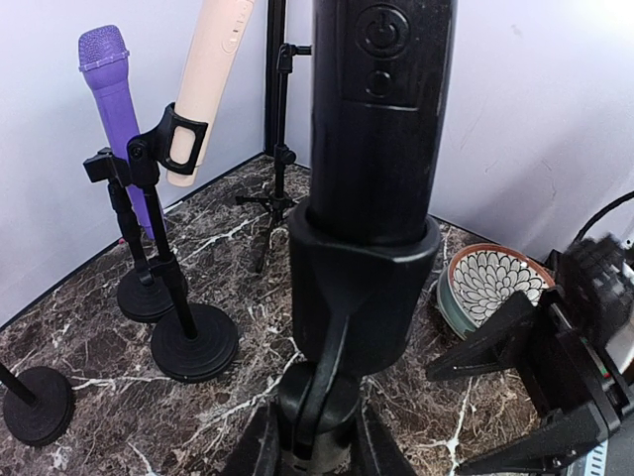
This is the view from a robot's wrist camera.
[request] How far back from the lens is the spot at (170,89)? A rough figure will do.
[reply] I'd say 54 centimetres.
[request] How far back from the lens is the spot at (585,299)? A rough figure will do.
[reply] I'd say 12 centimetres.
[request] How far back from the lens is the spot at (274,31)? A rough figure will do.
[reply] I'd say 67 centimetres.
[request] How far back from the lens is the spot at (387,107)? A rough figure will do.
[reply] I'd say 6 centimetres.
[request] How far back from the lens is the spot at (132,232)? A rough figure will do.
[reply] I'd say 37 centimetres.
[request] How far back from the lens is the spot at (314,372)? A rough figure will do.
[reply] I'd say 8 centimetres.
